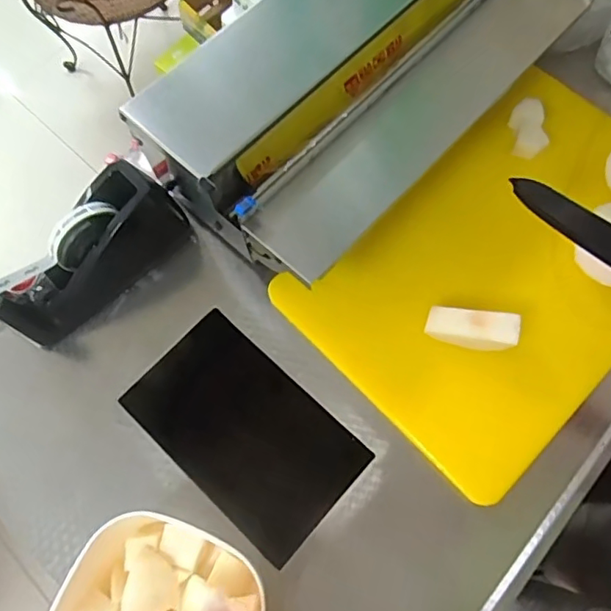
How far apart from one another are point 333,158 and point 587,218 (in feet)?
0.837

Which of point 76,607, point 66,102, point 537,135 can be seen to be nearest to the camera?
point 76,607

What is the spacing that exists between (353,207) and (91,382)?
0.341 metres

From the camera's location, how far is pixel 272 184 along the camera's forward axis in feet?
1.703

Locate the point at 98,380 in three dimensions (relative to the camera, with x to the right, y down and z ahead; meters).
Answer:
(-0.223, 0.080, 0.595)

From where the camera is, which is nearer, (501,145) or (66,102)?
(501,145)

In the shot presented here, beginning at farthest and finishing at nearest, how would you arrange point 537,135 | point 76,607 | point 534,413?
point 537,135
point 534,413
point 76,607

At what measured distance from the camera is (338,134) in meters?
0.543

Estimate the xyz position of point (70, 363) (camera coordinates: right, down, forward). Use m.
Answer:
(-0.262, 0.064, 0.614)

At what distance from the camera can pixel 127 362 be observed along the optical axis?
59.9 cm

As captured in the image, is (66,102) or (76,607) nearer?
(76,607)

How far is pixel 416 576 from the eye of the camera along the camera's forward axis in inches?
28.75

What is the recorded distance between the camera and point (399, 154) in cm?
59.0

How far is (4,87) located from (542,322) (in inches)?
64.18

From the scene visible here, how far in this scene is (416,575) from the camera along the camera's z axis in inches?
28.74

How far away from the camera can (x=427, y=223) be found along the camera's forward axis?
0.589m

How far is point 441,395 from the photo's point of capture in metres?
0.563

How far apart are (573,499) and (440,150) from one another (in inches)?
15.39

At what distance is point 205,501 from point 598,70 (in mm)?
699

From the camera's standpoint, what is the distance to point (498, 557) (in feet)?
2.392

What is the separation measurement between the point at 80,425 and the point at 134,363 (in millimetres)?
81

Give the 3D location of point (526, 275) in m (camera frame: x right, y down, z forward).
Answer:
(0.245, -0.033, 0.582)

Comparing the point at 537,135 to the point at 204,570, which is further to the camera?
the point at 537,135
